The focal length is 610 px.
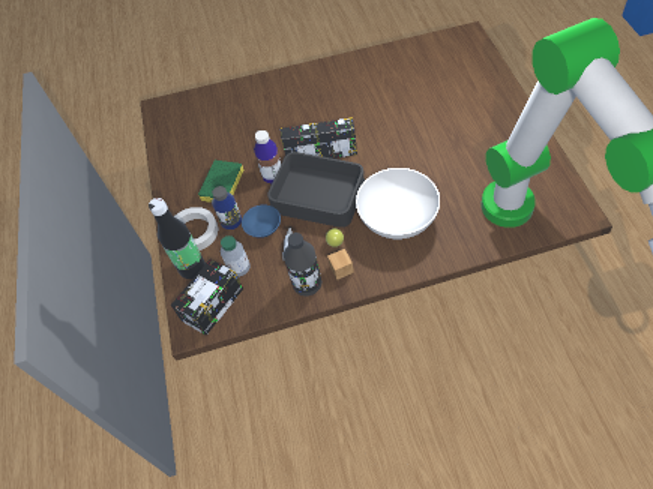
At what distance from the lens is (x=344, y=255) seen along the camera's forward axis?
130.3 cm

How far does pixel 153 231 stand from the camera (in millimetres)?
2324

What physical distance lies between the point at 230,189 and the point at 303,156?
0.189 m

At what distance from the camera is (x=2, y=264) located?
7.596ft

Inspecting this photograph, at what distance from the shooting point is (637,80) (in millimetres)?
2495

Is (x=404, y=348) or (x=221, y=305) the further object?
(x=404, y=348)

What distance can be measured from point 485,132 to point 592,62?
611 millimetres

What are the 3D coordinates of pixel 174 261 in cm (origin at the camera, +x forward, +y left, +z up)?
(130.7, 31.4, -3.6)

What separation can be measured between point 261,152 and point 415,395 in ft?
3.008

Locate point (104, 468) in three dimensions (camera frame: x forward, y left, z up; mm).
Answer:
(1860, 646, -656)

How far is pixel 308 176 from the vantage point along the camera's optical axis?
148.4 cm

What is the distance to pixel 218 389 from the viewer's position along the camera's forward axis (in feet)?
6.410

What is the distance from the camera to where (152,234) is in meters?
2.317

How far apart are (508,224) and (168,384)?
121.0cm

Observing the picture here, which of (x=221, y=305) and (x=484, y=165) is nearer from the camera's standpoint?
(x=221, y=305)

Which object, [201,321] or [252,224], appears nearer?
[201,321]

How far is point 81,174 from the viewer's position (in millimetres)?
1731

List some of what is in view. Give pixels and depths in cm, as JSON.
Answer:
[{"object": "bottle", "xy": [234, 255], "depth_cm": 129.1}, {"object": "box", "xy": [207, 296], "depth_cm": 124.8}]
